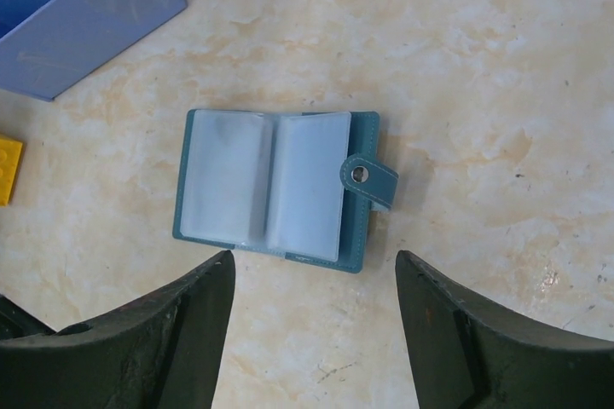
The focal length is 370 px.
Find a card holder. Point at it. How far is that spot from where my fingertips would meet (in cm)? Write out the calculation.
Where the fingertips would meet: at (315, 258), depth ≈ 14.9 cm
Card holder: at (286, 181), depth ≈ 25.6 cm
Forward = object depth - fingertip depth = 25.6 - 14.9 = 10.7 cm
Right of the fingertips ≈ -2.3 cm
Down from the fingertips ≈ -3.8 cm
Total distance = √(forward² + right² + down²) = √(10.7² + (-2.3)² + (-3.8)²) = 11.6 cm
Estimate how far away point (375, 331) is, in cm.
24.7
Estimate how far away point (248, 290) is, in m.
0.28
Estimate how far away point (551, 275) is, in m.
0.22
